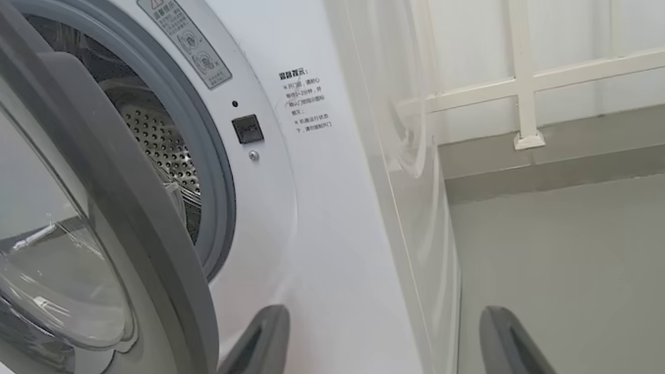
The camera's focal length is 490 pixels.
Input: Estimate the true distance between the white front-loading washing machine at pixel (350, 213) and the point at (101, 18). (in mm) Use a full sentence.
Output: The point at (101, 18) lies at a distance from the white front-loading washing machine at pixel (350, 213) of about 236 mm.
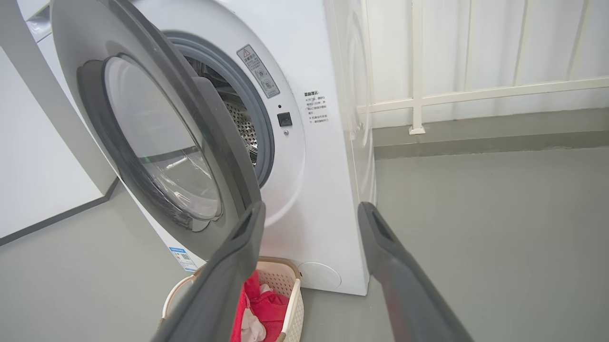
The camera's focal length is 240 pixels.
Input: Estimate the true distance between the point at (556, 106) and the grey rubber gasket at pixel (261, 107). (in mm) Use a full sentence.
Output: The grey rubber gasket at pixel (261, 107) lies at a distance from the point at (556, 106) of about 1240 mm.
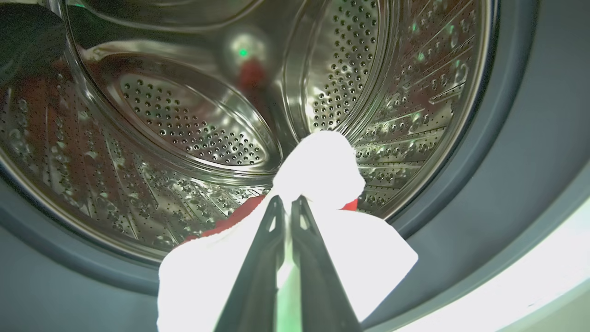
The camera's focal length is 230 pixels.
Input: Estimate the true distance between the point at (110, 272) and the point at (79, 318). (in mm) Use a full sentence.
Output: The point at (79, 318) lies at a distance from the point at (110, 272) of about 40 mm.
